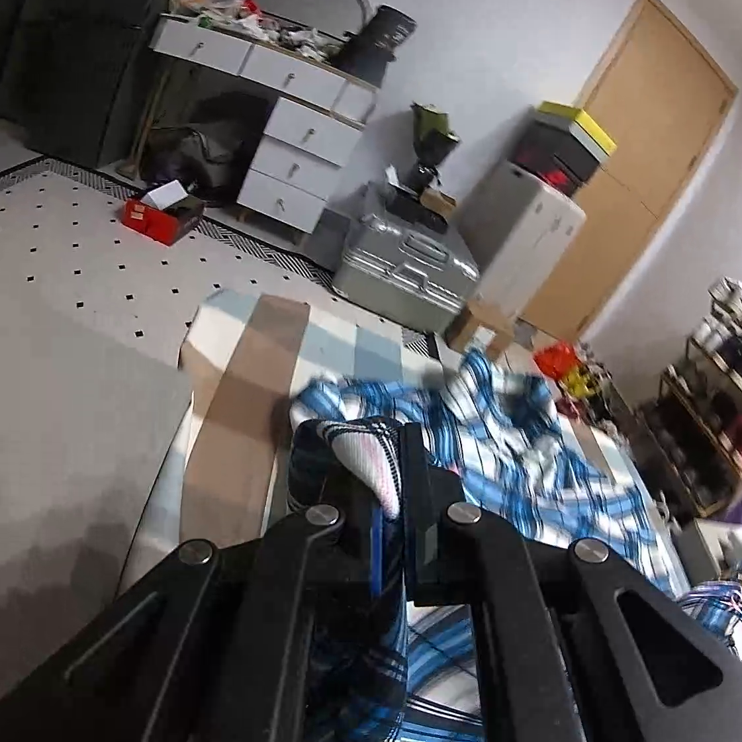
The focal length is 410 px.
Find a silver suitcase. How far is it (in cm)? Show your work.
Pixel: (414, 274)
Endpoints: (348, 234), (472, 293)
Size in pixels = √((472 - 348)² + (293 - 234)²) = 137 px
Real size ≈ 47.7 cm
Distance = focal length · real size / size in pixels = 410 · 47.7 / 137 = 142.8 cm
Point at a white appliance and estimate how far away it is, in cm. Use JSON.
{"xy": [517, 226], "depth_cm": 149.4}
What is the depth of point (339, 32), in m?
1.343
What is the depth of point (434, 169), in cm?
168.8
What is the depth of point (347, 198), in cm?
182.7
